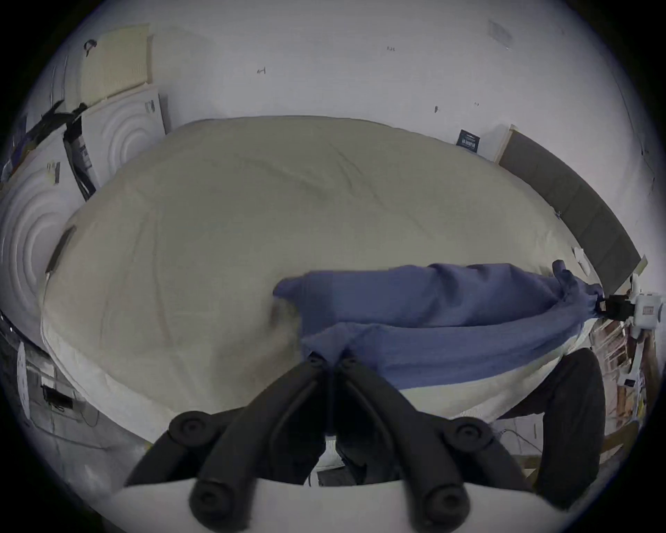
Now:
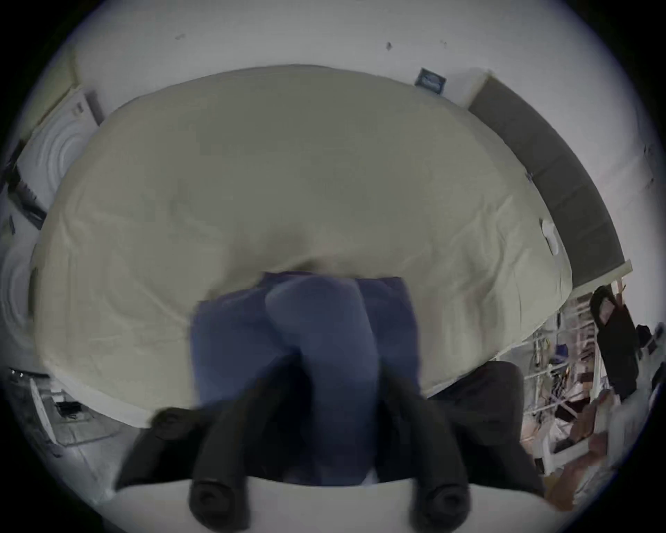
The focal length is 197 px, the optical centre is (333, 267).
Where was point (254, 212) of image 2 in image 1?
[421, 218]
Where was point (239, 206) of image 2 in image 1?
[406, 211]
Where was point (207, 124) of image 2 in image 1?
[327, 147]
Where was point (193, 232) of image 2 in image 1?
[371, 220]
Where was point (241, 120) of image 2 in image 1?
[360, 152]
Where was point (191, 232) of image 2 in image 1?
[369, 220]
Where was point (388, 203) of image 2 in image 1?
[494, 230]
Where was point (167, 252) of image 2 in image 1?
[345, 231]
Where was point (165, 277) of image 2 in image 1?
[349, 253]
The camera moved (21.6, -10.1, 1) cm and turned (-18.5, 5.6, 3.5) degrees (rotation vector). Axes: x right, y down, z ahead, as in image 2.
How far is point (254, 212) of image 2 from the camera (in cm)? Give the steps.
Match in image 1: (421, 218)
Lens distortion: too large to triangulate
Estimated depth ≈ 25.4 cm
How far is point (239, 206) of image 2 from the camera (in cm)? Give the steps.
Match in image 1: (406, 211)
Lens distortion: too large to triangulate
Estimated depth ≈ 25.2 cm
